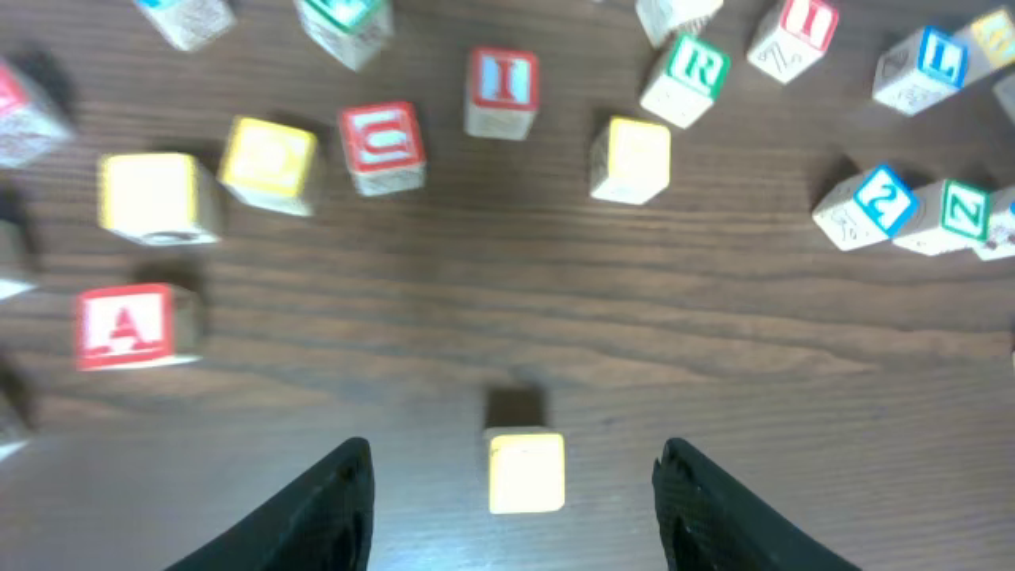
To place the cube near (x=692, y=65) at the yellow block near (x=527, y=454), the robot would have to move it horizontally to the left in the image.
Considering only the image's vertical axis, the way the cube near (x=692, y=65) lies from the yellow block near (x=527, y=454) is up.
